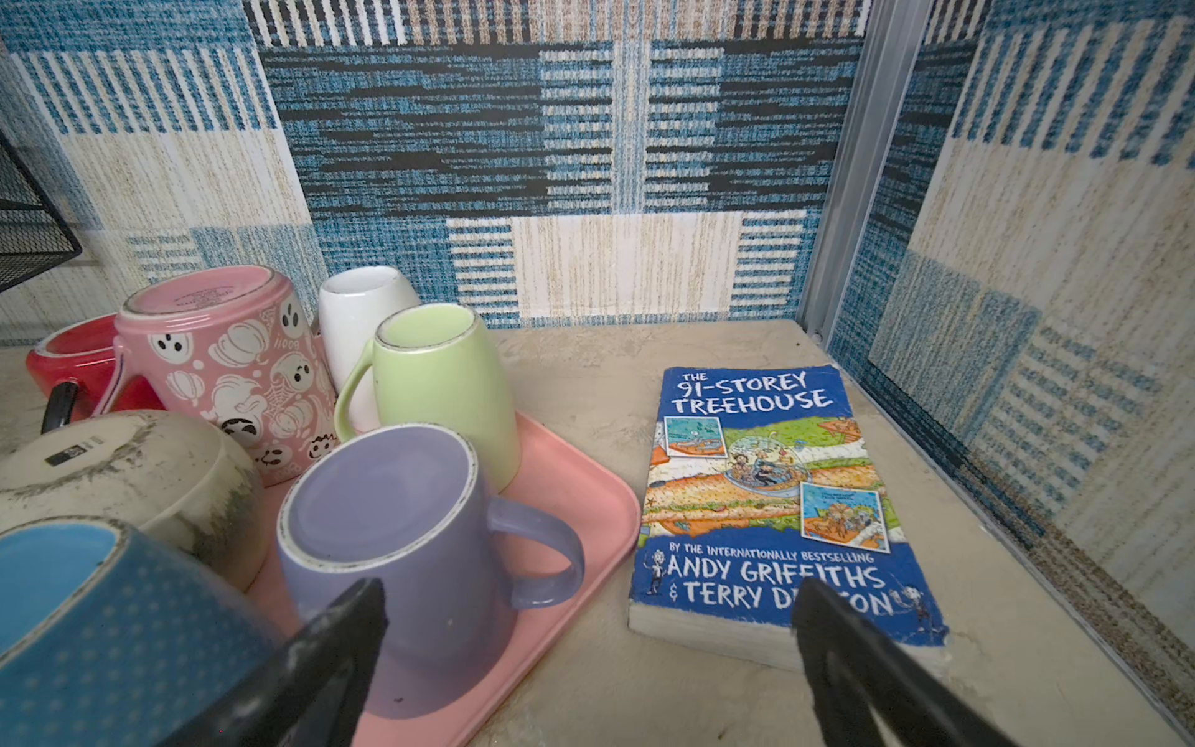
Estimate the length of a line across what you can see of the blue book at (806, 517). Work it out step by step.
Physical span ≈ 13.0 cm
Edges: (643, 516), (898, 518)
Span in pixels = √((898 - 643)² + (518 - 516)²) = 255 px
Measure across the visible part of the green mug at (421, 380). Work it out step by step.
Physical span ≈ 9.9 cm
Edges: (358, 360), (514, 409)
Span in pixels = √((514 - 358)² + (409 - 360)²) = 164 px
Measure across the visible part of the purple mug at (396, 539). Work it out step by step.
Physical span ≈ 11.5 cm
Edges: (323, 459), (501, 653)
Span in pixels = √((501 - 323)² + (653 - 459)²) = 263 px
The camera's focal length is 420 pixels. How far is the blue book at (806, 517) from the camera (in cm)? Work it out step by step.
Depth = focal length × physical span / span in pixels = 420 × 13.0 / 255 = 21.4 cm
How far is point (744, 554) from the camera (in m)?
0.210
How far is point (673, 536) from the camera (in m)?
0.221
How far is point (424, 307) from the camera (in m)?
0.258
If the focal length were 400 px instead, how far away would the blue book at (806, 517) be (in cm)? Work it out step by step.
Depth = focal length × physical span / span in pixels = 400 × 13.0 / 255 = 20.4 cm
